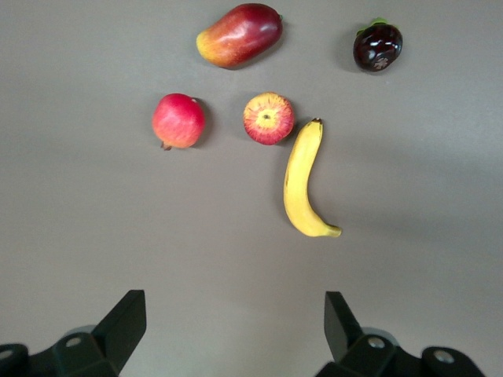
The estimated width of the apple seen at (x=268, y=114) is 7 centimetres.
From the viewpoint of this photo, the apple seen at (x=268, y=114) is 41 centimetres away.
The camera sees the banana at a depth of 48 centimetres.
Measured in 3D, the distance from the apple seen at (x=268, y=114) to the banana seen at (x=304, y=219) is 17 centimetres.
